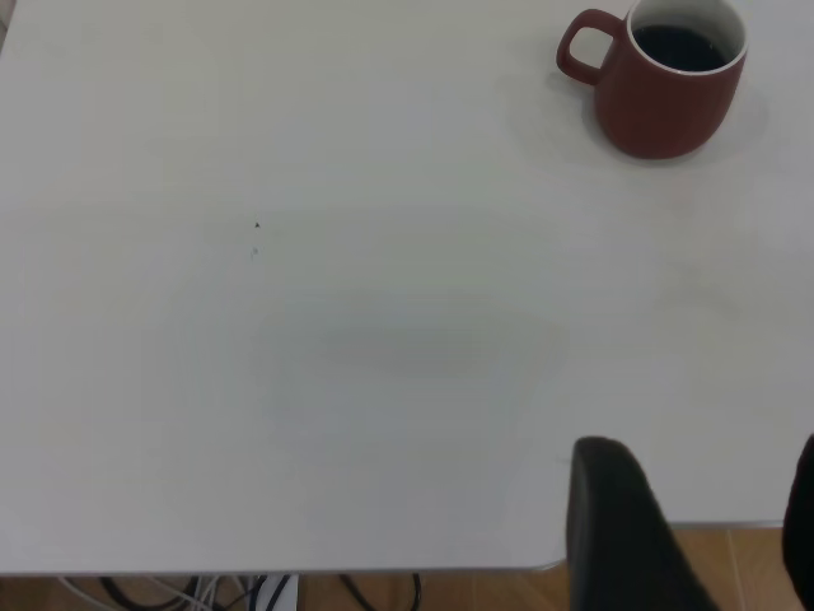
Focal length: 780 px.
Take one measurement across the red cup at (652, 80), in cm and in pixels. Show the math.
Real size ≈ 12.2 cm
Opposite edges: (575, 80), (739, 80)
Size in pixels = 739 - 575 = 164 px
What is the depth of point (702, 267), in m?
0.531
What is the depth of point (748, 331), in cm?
51.0
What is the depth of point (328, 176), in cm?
57.2
